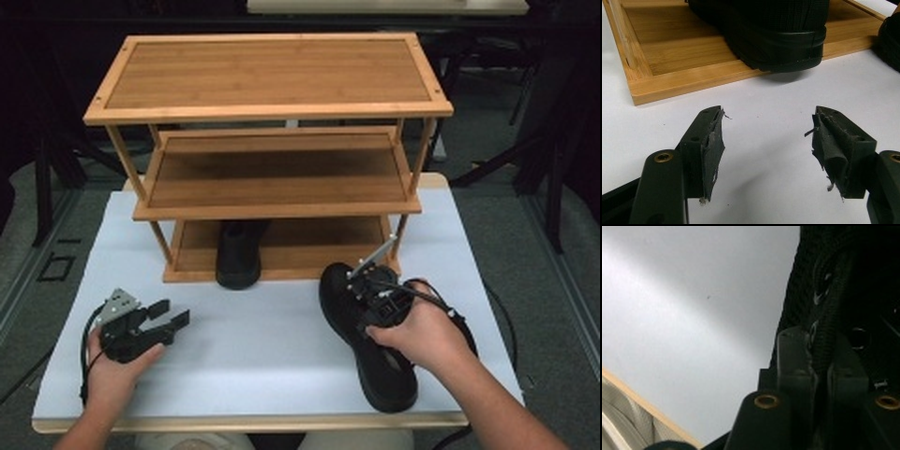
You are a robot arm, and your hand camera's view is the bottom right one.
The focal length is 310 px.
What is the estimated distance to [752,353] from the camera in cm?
19.8

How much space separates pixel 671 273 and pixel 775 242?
7.0 cm

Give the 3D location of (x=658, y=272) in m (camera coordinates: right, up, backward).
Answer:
(-0.059, 0.043, -0.207)

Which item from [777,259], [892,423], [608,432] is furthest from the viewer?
[608,432]

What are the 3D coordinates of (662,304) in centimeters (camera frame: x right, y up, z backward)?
(-5.7, 2.1, -20.8)

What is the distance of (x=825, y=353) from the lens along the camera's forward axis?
0.284ft

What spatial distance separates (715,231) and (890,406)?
0.531 ft

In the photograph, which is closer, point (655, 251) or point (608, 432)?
point (655, 251)

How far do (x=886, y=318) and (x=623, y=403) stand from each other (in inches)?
10.19

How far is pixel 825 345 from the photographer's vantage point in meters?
0.087

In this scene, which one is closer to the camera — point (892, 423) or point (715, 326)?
point (892, 423)

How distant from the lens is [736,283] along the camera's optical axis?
7.75 inches

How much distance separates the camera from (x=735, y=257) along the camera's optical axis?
0.196 m

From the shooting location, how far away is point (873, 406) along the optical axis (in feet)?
0.230

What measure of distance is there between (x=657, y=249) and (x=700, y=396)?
0.100m

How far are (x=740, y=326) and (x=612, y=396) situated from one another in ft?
0.561

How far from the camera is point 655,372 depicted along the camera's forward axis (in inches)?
8.39

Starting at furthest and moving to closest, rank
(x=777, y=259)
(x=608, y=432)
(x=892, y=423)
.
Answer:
1. (x=608, y=432)
2. (x=777, y=259)
3. (x=892, y=423)

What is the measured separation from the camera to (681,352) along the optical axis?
0.683ft

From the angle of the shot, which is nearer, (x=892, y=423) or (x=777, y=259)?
(x=892, y=423)

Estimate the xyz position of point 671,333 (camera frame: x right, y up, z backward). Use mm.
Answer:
(-51, 3, -209)

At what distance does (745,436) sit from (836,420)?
29 mm

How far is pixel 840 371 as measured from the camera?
3.14 inches
